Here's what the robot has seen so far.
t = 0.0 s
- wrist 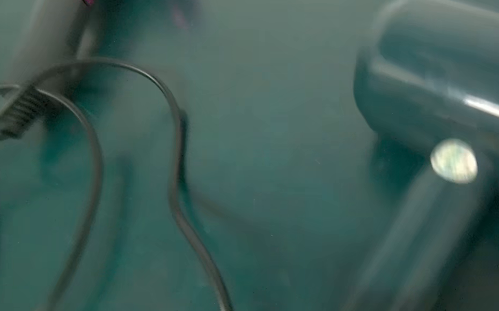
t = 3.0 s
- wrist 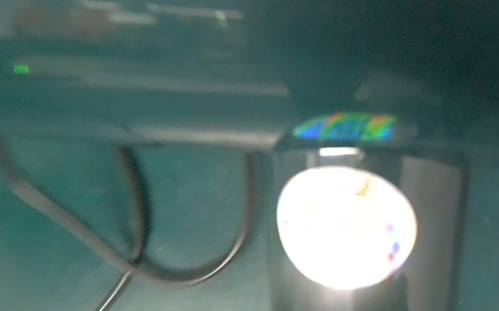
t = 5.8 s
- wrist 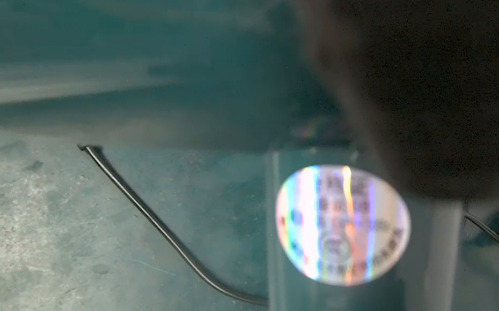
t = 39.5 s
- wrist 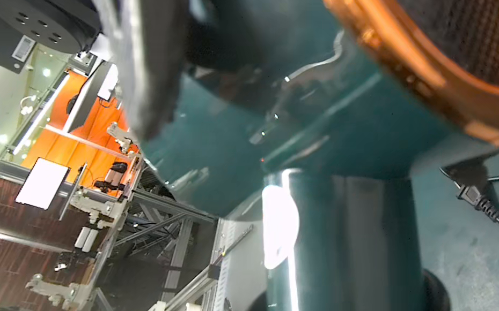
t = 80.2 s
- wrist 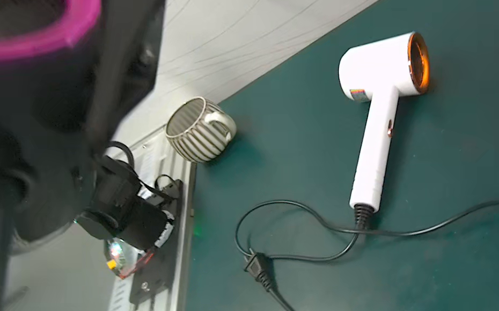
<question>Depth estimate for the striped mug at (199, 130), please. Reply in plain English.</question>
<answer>65.1 centimetres.</answer>
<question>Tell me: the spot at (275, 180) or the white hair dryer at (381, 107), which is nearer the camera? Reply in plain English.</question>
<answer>The white hair dryer at (381, 107), by the look of it.</answer>
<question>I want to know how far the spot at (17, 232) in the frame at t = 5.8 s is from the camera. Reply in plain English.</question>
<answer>The spot at (17, 232) in the frame at t = 5.8 s sits about 28.6 centimetres away.</answer>
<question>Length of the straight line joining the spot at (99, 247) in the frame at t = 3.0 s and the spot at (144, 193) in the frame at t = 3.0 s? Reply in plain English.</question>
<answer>I'd say 4.0 centimetres.</answer>
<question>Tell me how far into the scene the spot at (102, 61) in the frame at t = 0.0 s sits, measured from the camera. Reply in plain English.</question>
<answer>Roughly 33.4 centimetres.</answer>
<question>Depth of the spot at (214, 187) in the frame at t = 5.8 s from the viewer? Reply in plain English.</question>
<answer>Close to 30.0 centimetres.</answer>
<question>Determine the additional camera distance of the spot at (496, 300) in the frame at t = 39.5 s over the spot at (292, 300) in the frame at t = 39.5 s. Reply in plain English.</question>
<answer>It's 18.8 centimetres farther away.</answer>
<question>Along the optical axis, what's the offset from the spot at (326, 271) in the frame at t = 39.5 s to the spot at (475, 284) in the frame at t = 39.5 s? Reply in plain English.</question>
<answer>The gap is 21.5 centimetres.</answer>
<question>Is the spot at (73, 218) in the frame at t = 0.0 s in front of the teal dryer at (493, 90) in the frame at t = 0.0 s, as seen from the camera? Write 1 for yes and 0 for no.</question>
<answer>0</answer>
